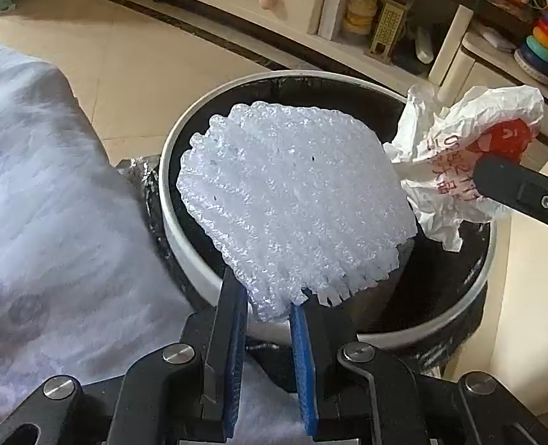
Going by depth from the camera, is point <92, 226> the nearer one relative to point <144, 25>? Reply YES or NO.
YES

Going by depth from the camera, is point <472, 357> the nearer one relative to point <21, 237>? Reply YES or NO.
NO

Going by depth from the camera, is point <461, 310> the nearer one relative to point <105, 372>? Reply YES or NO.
NO

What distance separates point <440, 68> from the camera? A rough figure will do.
98 cm

